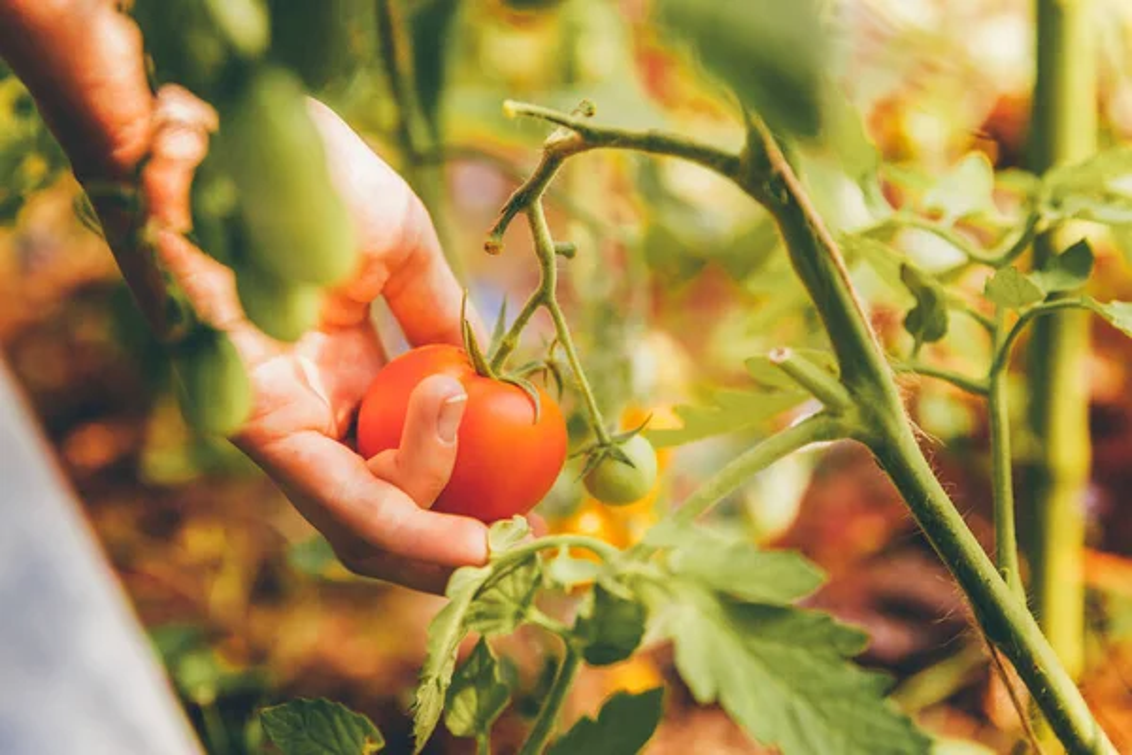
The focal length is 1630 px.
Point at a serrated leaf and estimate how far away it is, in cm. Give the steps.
Location: (444, 650)
Edge pixels: (414, 750), (470, 567)
Span in pixels = √((470 - 414)² + (750 - 567)²) = 191 px
Real span ≈ 5.6 cm
Depth = focal length × real span / span in pixels = 1630 × 5.6 / 191 = 47.8 cm
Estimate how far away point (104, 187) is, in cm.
45.9
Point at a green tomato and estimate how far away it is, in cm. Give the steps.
Location: (625, 474)
Edge pixels: (595, 497), (655, 452)
Span in pixels = √((655 - 595)² + (497 - 452)²) = 75 px
Real span ≈ 2.4 cm
Depth = focal length × real span / span in pixels = 1630 × 2.4 / 75 = 52.2 cm
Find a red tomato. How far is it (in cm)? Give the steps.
Location: (483, 435)
Edge pixels: (376, 378), (553, 480)
Span in pixels = √((553 - 376)² + (480 - 378)²) = 204 px
Real span ≈ 6.7 cm
Depth = focal length × real span / span in pixels = 1630 × 6.7 / 204 = 53.5 cm
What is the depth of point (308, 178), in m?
0.338
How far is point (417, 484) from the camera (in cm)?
52.0
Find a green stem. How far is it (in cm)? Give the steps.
Location: (1002, 476)
Edge pixels: (998, 314), (1021, 597)
Span in pixels = √((1021 - 998)² + (597 - 314)²) = 284 px
Real span ≈ 9.1 cm
Depth = focal length × real span / span in pixels = 1630 × 9.1 / 284 = 52.2 cm
